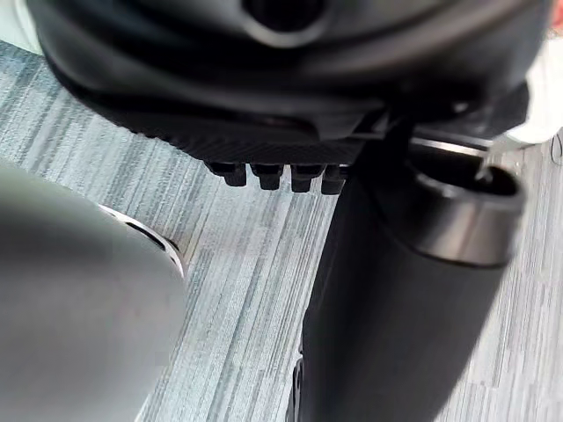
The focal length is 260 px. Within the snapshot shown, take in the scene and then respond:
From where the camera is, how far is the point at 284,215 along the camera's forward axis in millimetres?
657

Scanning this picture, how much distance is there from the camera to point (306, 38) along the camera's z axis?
0.041 metres

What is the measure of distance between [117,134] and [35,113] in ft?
0.455

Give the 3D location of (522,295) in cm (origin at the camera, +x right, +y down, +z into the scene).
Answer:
(72.7, 22.4, 82.3)

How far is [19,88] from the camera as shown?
47.7 centimetres

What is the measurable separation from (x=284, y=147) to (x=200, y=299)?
0.571 m

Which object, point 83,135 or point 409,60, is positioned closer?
point 409,60

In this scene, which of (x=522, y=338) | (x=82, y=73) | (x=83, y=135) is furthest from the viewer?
(x=522, y=338)

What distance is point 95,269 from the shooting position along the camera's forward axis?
17.8 centimetres

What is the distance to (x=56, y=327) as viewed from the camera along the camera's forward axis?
144mm

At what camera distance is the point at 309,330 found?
7.3 centimetres

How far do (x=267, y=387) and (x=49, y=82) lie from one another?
778 mm

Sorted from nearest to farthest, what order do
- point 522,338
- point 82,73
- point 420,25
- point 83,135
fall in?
point 420,25 → point 82,73 → point 83,135 → point 522,338

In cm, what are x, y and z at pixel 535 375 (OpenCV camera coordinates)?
(77.0, 47.9, 81.5)

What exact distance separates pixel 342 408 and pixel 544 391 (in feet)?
3.968

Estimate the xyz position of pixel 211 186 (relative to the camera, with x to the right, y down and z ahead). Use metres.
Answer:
(-0.184, -0.086, 0.594)

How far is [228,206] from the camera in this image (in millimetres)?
605

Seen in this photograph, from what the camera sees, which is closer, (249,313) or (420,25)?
(420,25)

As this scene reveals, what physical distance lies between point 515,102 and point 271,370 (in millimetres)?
679

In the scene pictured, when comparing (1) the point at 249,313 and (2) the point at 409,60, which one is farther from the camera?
(1) the point at 249,313

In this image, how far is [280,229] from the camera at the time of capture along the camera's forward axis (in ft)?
2.132

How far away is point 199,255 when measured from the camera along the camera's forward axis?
573 mm

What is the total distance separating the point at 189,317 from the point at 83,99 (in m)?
0.566
